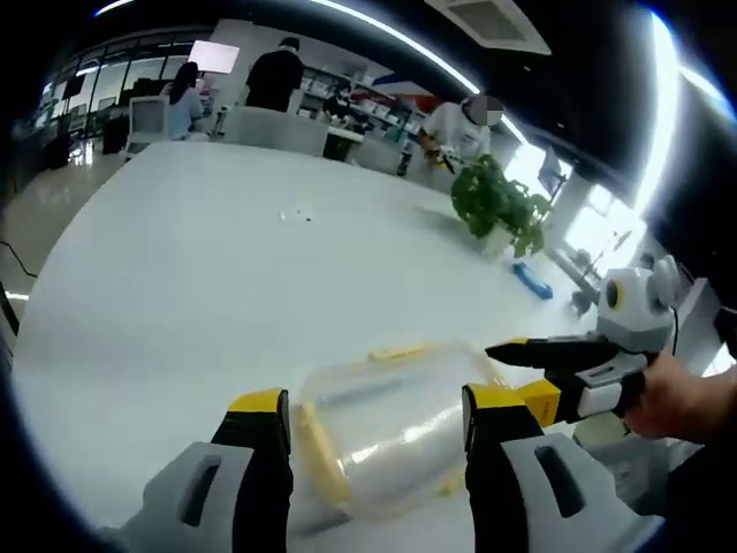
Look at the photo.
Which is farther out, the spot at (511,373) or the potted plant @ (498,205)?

potted plant @ (498,205)

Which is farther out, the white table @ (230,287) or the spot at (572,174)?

spot at (572,174)

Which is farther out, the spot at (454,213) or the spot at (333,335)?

spot at (454,213)

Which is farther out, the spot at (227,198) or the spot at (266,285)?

spot at (227,198)

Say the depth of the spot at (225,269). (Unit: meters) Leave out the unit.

0.266

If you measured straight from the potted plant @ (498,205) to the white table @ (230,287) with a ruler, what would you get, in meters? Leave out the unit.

0.688

